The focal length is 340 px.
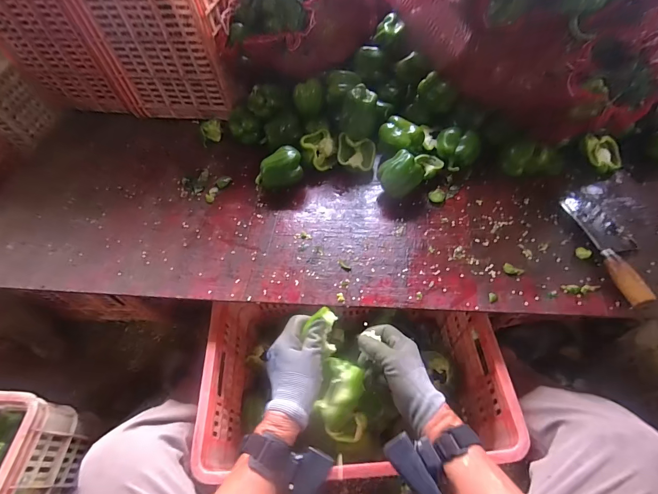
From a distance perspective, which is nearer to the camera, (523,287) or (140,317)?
(523,287)

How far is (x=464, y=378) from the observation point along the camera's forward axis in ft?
2.337

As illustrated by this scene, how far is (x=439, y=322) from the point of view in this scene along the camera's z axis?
2.807ft

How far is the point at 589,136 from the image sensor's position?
711 mm

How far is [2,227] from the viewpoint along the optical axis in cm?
72.1

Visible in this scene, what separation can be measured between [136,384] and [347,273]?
26.56 inches

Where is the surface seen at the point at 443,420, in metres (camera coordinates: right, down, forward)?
(0.131, 0.199, 0.389)

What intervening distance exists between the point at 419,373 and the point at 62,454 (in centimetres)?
68.3

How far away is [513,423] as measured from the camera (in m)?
0.522

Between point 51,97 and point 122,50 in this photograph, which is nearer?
point 122,50

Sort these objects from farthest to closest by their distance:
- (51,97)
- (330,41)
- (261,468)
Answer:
1. (51,97)
2. (330,41)
3. (261,468)

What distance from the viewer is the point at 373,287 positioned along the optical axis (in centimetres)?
58.6

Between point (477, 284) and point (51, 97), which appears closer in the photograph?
point (477, 284)

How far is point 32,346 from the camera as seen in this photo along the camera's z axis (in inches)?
35.04

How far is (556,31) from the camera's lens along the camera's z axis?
0.572 metres

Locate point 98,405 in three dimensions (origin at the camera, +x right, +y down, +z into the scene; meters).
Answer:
(-0.588, 0.405, 0.862)

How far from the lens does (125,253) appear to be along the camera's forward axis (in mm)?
663

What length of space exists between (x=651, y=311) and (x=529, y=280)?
178mm

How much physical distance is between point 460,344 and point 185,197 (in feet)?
2.221

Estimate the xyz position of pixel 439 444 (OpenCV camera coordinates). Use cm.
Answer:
(12.3, 21.8, 37.4)

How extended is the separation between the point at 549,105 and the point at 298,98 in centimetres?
50.4

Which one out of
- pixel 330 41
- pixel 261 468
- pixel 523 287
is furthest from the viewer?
pixel 330 41

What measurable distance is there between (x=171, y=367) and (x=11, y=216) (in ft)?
1.565
